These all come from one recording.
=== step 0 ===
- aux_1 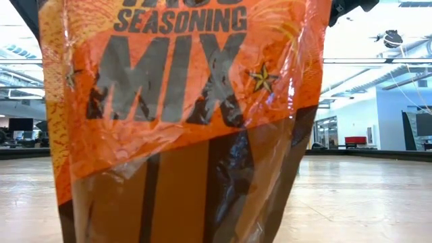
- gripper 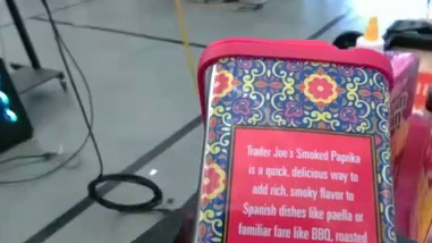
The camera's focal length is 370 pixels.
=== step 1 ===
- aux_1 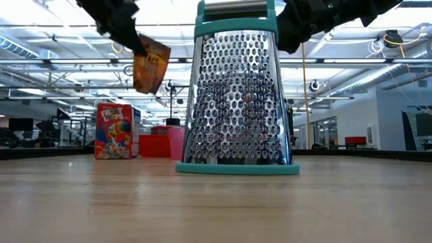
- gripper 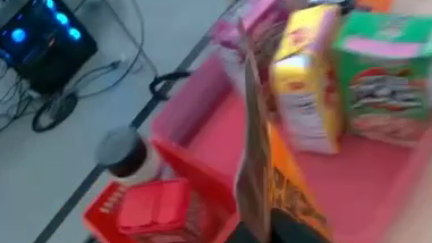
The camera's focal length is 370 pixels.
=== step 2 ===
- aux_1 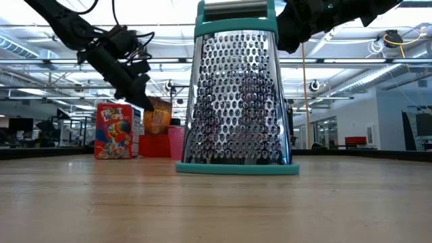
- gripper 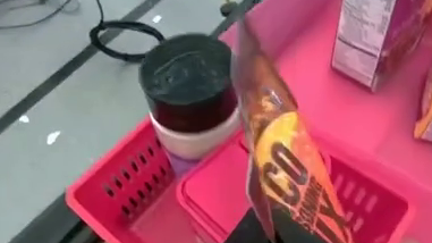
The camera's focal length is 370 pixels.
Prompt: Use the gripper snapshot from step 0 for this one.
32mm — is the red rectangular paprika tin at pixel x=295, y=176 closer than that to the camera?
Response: no

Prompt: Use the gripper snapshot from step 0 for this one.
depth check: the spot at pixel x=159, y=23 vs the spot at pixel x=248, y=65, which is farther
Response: the spot at pixel x=159, y=23

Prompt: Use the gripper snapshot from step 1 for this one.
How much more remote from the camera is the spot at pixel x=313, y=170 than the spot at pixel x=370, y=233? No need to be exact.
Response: 104mm

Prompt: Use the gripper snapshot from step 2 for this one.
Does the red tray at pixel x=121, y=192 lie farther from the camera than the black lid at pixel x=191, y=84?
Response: yes

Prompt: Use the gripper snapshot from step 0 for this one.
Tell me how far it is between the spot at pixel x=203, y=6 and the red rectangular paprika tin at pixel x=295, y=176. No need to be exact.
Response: 4355mm

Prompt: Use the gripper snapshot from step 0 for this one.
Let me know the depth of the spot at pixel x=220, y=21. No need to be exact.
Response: 3712mm

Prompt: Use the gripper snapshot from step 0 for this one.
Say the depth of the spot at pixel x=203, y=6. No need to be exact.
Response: 4231mm

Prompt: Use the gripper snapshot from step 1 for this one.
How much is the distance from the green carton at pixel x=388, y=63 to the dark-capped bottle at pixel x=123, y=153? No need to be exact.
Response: 223mm

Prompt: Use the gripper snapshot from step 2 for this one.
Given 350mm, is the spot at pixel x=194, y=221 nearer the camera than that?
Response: yes

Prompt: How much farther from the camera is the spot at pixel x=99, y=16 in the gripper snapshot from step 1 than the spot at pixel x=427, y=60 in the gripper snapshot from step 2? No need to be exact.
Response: 2410mm

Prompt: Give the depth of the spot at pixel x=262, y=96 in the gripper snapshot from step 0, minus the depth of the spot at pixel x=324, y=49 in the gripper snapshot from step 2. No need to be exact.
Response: -242mm

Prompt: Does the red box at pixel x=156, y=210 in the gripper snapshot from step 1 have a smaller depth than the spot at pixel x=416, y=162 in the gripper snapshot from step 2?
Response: no

